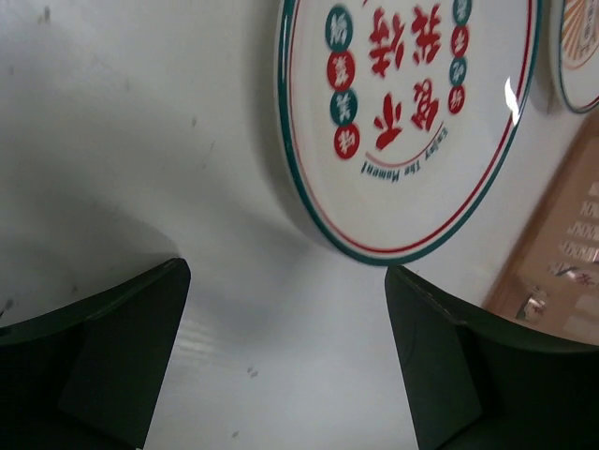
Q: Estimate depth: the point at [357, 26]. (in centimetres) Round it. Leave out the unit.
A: 16
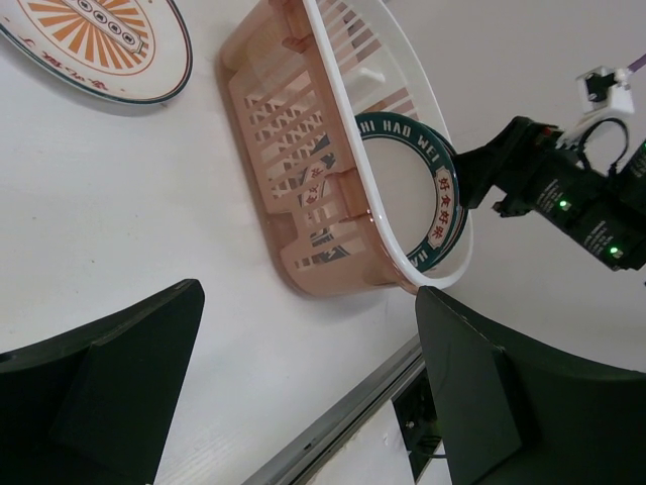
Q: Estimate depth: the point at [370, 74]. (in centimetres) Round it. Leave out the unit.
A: 59
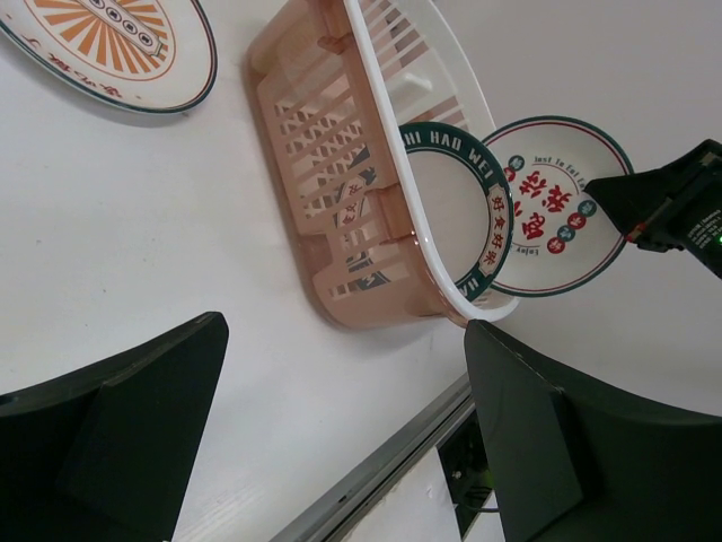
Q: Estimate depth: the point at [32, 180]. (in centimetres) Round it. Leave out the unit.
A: 29
